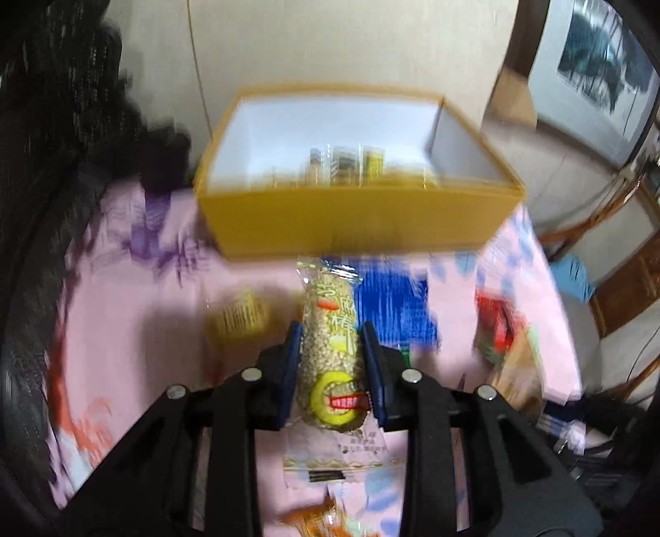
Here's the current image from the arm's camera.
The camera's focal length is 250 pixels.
Less than 4 inches from the camera: is that where the spot at (465, 191) is? True or false? false
Report the depth value at the spot at (139, 301). No need to be exact. It's roughly 9 inches from the lens.
How far is the spot at (284, 432) from where the picture was taken? No need to be exact. I'd estimate 7 inches.
Find the distance between the spot at (144, 384) and the camera. No need to be exact. That's 8 inches.
Given 5.5 inches, is the spot at (466, 141) nearer the camera than that? True or false? false
